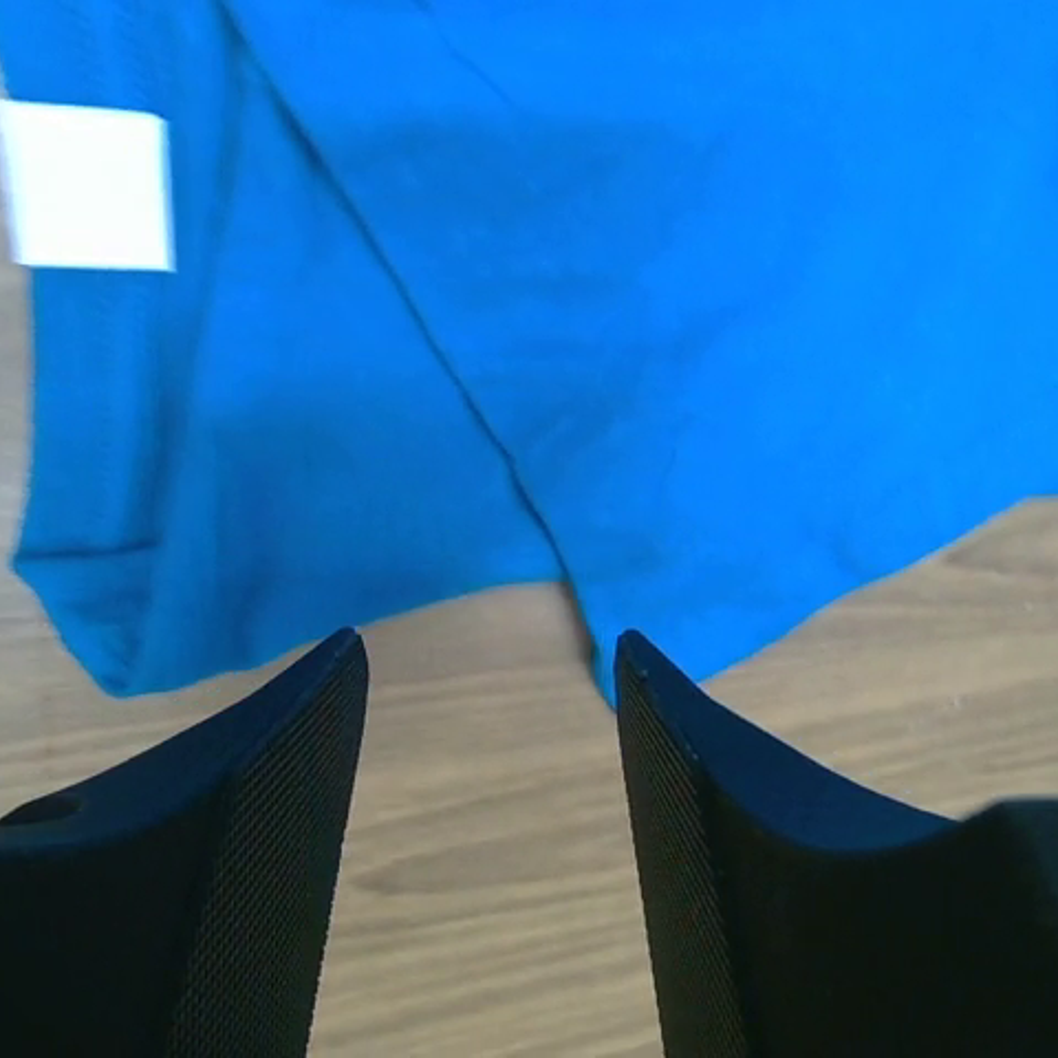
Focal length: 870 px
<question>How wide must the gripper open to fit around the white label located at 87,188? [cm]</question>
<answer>2.6 cm, roughly.</answer>
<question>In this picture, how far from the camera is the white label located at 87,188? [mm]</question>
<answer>It's 145 mm away.</answer>
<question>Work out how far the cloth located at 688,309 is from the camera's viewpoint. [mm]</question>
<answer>The cloth located at 688,309 sits about 180 mm away.</answer>
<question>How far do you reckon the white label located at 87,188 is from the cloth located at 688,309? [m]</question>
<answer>I get 0.115 m.</answer>
